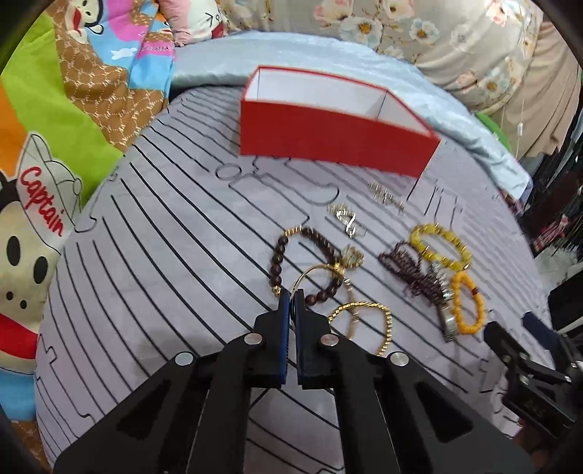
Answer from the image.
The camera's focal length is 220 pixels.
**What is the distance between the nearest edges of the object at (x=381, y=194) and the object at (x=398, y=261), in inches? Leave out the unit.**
2.2

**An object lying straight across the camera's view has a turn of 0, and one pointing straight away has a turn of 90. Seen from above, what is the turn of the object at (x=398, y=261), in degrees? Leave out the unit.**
49

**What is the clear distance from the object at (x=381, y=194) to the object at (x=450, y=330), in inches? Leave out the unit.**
2.7

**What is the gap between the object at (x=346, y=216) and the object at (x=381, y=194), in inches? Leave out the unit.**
1.6

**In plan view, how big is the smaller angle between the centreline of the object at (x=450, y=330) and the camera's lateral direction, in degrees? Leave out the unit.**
82

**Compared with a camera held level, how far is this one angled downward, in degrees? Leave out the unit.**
55

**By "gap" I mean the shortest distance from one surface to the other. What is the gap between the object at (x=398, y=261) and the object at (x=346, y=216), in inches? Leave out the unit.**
0.9

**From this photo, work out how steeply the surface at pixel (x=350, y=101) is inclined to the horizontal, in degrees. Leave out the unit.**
85

